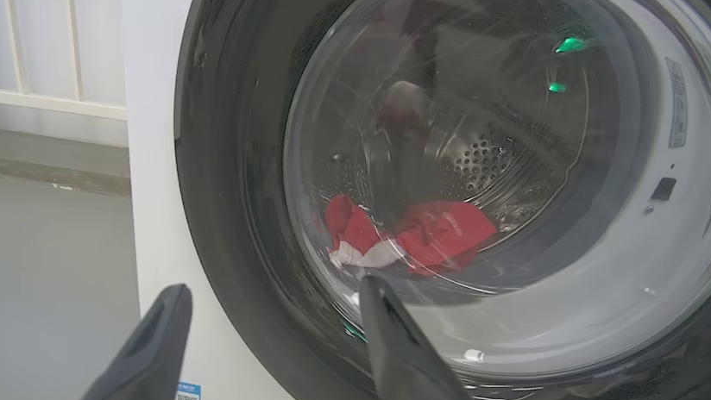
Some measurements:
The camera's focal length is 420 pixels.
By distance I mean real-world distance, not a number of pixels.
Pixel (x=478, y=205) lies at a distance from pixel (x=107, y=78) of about 96.9 centimeters.
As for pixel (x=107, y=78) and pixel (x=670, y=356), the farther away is pixel (x=107, y=78).
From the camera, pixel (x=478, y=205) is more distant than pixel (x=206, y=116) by 14.3 centimeters.
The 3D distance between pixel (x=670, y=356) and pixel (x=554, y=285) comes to 12.2 centimeters.
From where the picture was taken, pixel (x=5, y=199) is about 94.3 centimeters away.
